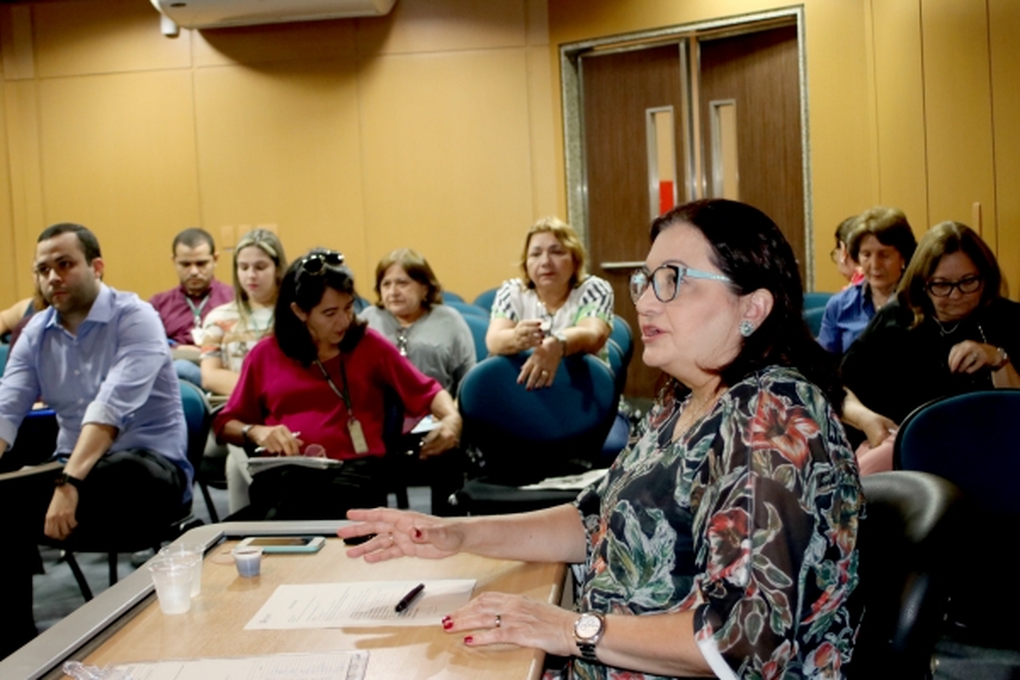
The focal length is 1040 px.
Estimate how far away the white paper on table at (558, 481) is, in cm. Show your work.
Edge pixels: (520, 488), (607, 472)
True size parallel to the image plane ≈ 29.9 cm
Apparent size = √((607 − 520)² + (488 − 472)²) = 88 px
Depth = focal length × true size / apparent size = 1040 × 29.9 / 88 = 353.4 cm
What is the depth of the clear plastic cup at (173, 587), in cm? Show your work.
Edge pixels: (170, 558), (170, 615)
True size parallel to the image plane ≈ 8.4 cm
Apparent size = 615 − 558 = 57 px
Depth = focal length × true size / apparent size = 1040 × 8.4 / 57 = 153.3 cm
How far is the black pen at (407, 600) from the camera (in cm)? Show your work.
Edge pixels: (395, 612), (424, 583)
True size parallel to the image plane ≈ 6.0 cm
Apparent size = √((424 − 395)² + (612 − 583)²) = 41 px
Depth = focal length × true size / apparent size = 1040 × 6.0 / 41 = 152.2 cm
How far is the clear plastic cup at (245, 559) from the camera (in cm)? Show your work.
Edge pixels: (248, 546), (248, 577)
True size parallel to the image plane ≈ 5.2 cm
Apparent size = 577 − 546 = 31 px
Depth = focal length × true size / apparent size = 1040 × 5.2 / 31 = 174.5 cm
